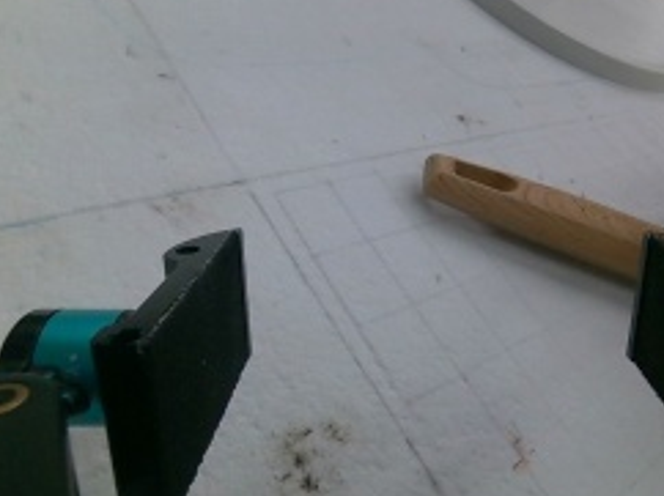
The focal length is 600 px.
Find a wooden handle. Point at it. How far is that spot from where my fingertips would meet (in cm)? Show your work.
Where the fingertips would meet: at (435, 283), depth ≈ 11.4 cm
Wooden handle: at (574, 226), depth ≈ 20.3 cm
Forward = object depth − fingertip depth = 20.3 − 11.4 = 8.9 cm
Right of the fingertips ≈ 5.5 cm
Down from the fingertips ≈ -1.4 cm
Total distance = √(forward² + right² + down²) = √(8.9² + 5.5² + (-1.4)²) = 10.6 cm
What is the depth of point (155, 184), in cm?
16.0
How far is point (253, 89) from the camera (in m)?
0.202
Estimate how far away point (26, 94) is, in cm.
16.2
